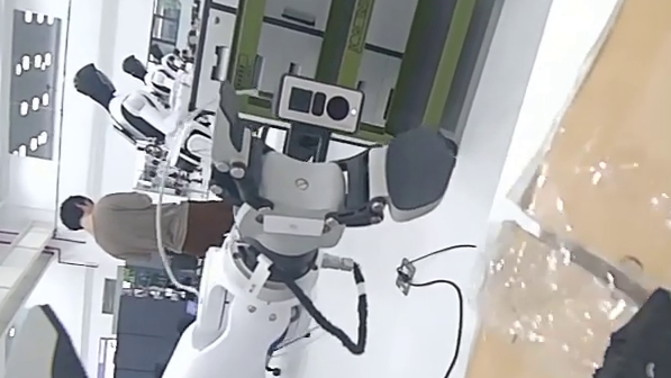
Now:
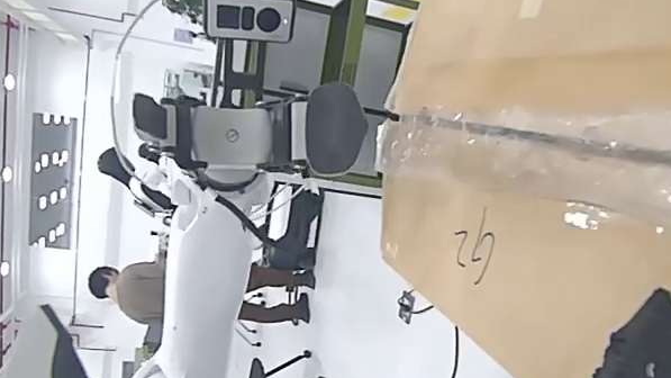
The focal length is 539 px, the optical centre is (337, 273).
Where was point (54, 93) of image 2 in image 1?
out of view
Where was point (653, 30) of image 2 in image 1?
out of view
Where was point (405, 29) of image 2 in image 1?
out of view
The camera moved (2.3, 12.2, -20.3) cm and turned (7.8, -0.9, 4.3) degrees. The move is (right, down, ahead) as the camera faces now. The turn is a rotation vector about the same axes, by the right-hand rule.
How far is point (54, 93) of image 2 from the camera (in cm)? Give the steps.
Match in image 1: out of view, so can't triangulate
Depth ~ 606.9 cm
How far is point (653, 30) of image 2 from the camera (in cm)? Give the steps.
Match in image 1: out of view, so can't triangulate
Depth ~ 19.6 cm
